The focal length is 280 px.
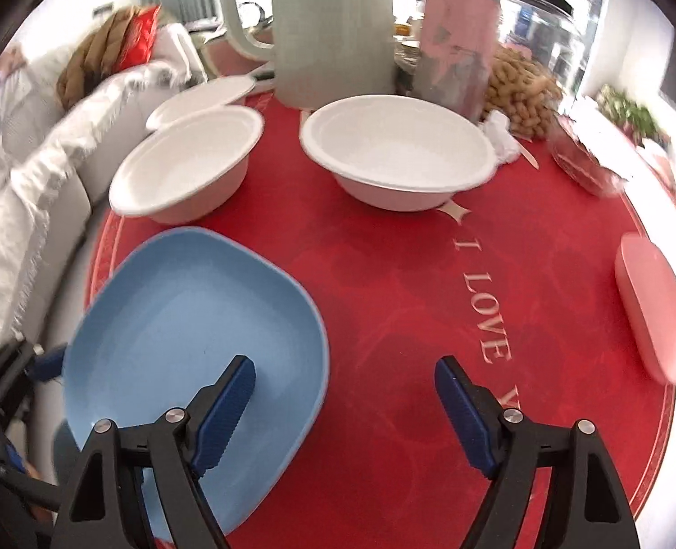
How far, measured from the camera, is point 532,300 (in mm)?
146

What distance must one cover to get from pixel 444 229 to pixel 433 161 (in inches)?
2.46

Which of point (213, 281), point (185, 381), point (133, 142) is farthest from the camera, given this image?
point (133, 142)

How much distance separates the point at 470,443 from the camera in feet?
0.227

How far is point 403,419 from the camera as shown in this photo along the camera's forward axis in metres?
0.116

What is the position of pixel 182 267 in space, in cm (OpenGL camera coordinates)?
(-9.1, 0.4, -14.4)

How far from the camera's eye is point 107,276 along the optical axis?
6.47 inches

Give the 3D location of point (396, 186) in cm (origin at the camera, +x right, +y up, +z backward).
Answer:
(3.0, 4.5, -13.4)

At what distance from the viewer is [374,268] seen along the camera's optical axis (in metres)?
0.161

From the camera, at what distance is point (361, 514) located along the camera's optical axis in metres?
0.092

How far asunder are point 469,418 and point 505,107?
33.9 cm

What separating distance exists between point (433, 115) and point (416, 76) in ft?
0.165

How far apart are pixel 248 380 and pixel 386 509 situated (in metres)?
0.088

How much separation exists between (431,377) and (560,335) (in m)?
0.096

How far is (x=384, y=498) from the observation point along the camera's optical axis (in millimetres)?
96

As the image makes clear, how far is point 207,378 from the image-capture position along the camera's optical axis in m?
0.122

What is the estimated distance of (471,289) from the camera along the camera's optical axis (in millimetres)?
152

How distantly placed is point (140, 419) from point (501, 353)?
203 millimetres

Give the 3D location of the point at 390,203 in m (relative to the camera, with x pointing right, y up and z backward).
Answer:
(0.033, 0.045, -0.170)

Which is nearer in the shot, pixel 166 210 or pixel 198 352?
pixel 198 352

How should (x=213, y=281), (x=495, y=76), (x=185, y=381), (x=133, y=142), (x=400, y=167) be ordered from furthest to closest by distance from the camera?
1. (x=133, y=142)
2. (x=495, y=76)
3. (x=400, y=167)
4. (x=213, y=281)
5. (x=185, y=381)

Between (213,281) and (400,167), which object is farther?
(400,167)

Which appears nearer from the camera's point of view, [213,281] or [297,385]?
[297,385]
